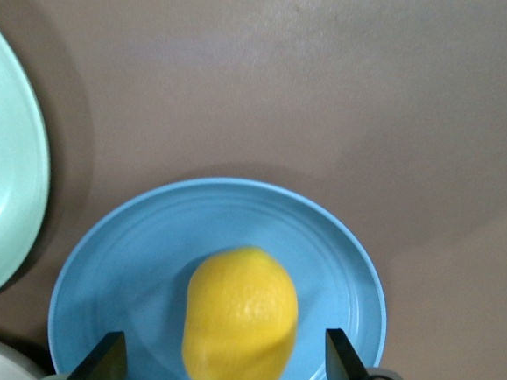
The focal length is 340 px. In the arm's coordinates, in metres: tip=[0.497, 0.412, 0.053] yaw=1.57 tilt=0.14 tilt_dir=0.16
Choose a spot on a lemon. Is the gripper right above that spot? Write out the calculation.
Lemon: at (242, 301)
Where the gripper would land: (227, 323)
Offset right in the image ≈ 0.008 m
Offset up in the image ≈ 0.010 m
Image right, in the arm's axes = (cos(yaw), sin(yaw)) = (cos(1.57), sin(1.57)) = (0.001, 1.000)
Image up, in the arm's axes = (-sin(yaw), cos(yaw)) = (-1.000, 0.001)
Move = offset right * image right + offset up * image up = 0.008 * (0.001, 1.000) + 0.010 * (-1.000, 0.001) = (-0.010, 0.008) m
New position = tip + move = (0.497, 0.412) + (-0.010, 0.008) = (0.487, 0.420) m
Distance to move = sqrt((-0.010)^2 + 0.008^2) = 0.013 m
Lined up (within 0.02 m)? 0.013 < 0.02, so yes
